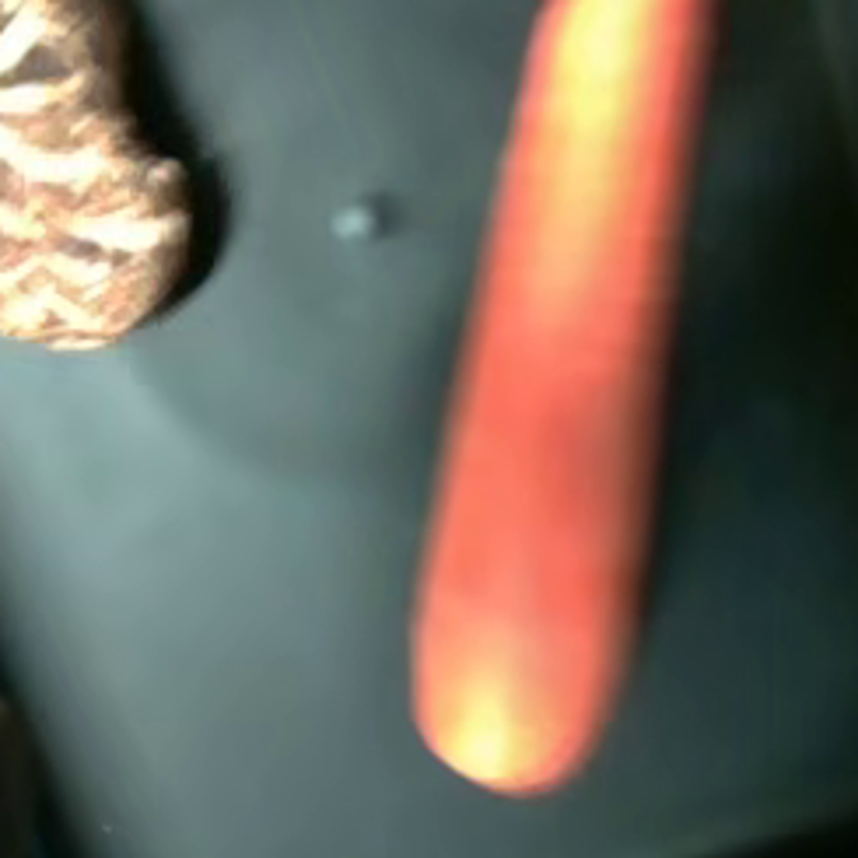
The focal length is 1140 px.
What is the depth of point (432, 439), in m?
0.18
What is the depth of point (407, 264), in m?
0.18
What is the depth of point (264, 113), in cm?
17.3
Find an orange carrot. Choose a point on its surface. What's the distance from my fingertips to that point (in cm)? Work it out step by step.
Where the fingertips would meet: at (490, 747), depth ≈ 9.5 cm
Orange carrot: at (537, 551), depth ≈ 18.0 cm
Ahead = object depth − fingertip depth = 18.0 − 9.5 = 8.5 cm
Right of the fingertips ≈ 0.7 cm
Down from the fingertips ≈ -0.1 cm
Distance = √(ahead² + right² + down²) = √(8.5² + 0.7² + (-0.1)²) = 8.5 cm
